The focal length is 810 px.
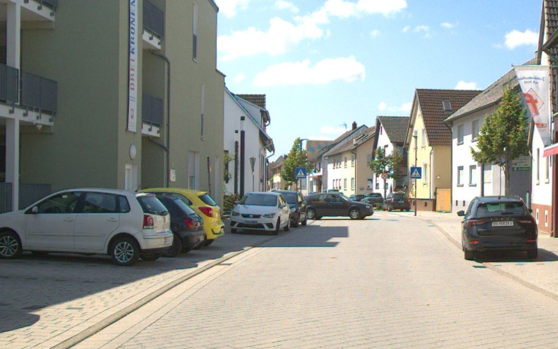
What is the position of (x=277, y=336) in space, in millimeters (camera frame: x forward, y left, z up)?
(8323, 11, -1587)

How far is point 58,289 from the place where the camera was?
12420 mm

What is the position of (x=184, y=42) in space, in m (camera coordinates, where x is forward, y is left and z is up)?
(32.56, 3.68, 4.96)

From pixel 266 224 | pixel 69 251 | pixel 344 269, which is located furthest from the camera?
pixel 266 224

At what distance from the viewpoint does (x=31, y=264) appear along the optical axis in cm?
1609

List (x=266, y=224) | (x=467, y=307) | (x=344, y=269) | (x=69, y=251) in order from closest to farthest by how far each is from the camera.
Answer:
(x=467, y=307) < (x=344, y=269) < (x=69, y=251) < (x=266, y=224)

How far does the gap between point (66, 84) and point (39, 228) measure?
9.77 m

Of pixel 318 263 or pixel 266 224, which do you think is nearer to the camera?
pixel 318 263

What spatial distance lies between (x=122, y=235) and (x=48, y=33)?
11.2m

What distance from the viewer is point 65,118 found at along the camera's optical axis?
25.7 m

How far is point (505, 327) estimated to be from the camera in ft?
29.5

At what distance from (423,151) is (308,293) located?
56755 mm

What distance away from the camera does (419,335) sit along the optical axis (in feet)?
27.3

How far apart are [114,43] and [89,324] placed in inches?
677

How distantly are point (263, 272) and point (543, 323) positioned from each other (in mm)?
7545

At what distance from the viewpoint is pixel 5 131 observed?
28566mm

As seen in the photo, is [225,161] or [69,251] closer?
[69,251]

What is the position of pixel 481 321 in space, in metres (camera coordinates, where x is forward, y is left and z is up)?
(9.29, -2.36, -1.64)

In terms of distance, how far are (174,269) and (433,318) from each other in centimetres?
776

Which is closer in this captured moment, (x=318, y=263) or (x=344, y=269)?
(x=344, y=269)

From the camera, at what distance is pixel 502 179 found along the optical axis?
47.5 metres

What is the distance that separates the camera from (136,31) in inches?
1054

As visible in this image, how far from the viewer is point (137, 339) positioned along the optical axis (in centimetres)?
845
